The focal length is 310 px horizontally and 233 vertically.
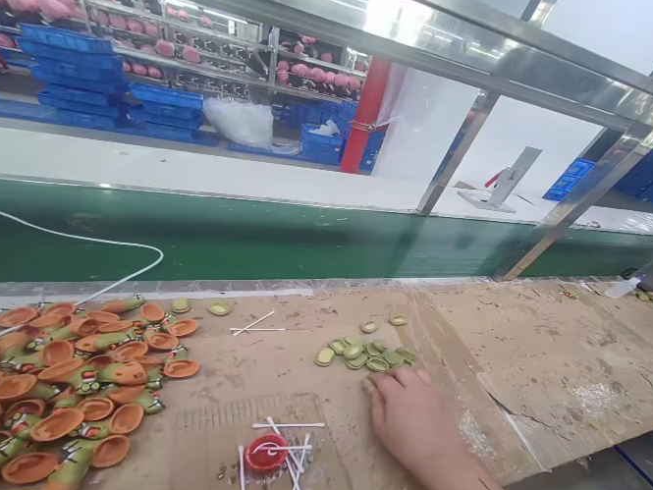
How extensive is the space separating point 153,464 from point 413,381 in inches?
10.92

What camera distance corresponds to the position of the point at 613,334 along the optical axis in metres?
0.576

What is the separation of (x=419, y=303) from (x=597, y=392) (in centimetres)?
34.4

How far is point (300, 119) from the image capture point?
4.895 meters

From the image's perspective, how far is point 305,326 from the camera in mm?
468

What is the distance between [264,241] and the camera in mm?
714

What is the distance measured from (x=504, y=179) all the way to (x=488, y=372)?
3.567ft

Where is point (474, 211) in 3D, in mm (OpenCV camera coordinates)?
(578, -169, 1159)

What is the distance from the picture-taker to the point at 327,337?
446 millimetres

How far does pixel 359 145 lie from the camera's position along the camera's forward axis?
71.68 inches

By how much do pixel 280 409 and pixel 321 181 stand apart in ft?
3.311

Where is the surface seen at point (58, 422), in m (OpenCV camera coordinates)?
(-0.247, 0.219, 0.291)

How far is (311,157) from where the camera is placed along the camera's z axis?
11.435 ft

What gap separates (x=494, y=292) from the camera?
63.0 centimetres

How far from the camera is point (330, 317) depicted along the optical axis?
0.491m

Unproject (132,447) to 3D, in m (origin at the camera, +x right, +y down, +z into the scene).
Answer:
(-0.192, 0.267, 0.298)
